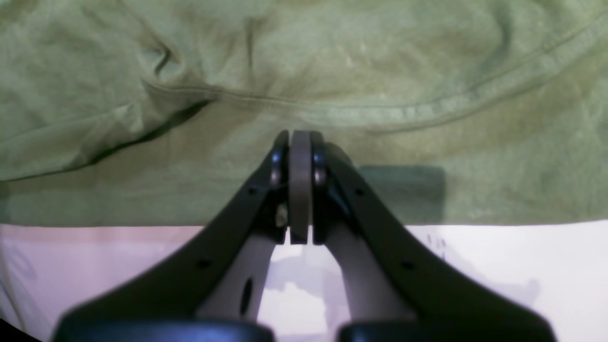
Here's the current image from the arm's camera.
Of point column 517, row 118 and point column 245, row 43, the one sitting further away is point column 245, row 43.
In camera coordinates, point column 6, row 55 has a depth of 7.9 in.
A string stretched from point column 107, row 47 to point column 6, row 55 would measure 4.2 in.
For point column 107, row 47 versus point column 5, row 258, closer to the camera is point column 107, row 47.
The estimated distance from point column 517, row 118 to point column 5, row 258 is 16.9 in.
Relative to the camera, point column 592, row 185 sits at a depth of 4.6 in.
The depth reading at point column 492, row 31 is 4.6 in.
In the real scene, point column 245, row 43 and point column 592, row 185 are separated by 7.3 in, point to point.
